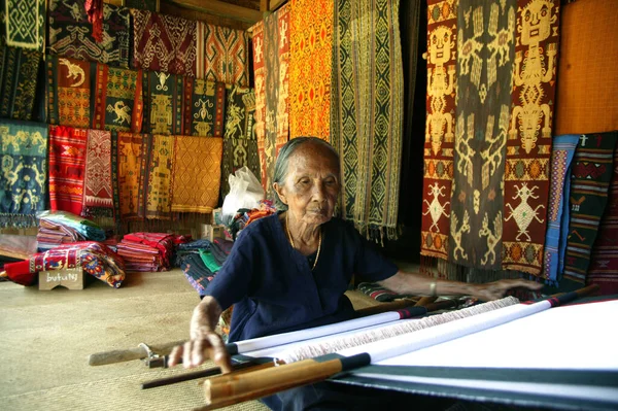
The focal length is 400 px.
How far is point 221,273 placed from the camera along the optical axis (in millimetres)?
1280

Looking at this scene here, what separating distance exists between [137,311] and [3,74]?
3371 millimetres

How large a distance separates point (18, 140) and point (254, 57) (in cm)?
287

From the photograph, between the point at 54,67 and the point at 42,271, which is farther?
the point at 54,67

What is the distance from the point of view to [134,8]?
4930 millimetres

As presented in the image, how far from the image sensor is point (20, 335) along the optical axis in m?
2.29

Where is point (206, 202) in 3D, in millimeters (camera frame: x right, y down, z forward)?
(-1392, -42, 5418)

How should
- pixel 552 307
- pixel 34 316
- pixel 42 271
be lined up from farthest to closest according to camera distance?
1. pixel 42 271
2. pixel 34 316
3. pixel 552 307

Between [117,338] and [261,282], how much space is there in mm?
1412

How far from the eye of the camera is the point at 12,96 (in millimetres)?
4418

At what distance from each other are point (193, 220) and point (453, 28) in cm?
409

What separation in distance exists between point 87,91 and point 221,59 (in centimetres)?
173

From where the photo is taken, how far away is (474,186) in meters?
2.41

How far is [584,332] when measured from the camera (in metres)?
0.96

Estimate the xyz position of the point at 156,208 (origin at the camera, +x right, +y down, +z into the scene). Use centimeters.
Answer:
(-198, 4, 515)

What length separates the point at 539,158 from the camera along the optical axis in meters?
2.11

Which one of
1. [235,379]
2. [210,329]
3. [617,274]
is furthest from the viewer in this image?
[617,274]

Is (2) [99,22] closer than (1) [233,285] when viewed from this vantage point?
No

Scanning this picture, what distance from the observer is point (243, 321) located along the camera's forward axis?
58.6 inches

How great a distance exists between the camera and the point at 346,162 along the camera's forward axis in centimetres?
333

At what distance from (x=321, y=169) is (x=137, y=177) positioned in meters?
4.30

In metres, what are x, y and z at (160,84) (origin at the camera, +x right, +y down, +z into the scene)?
(-1.91, -1.55, 5.12)

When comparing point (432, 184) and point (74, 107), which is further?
point (74, 107)
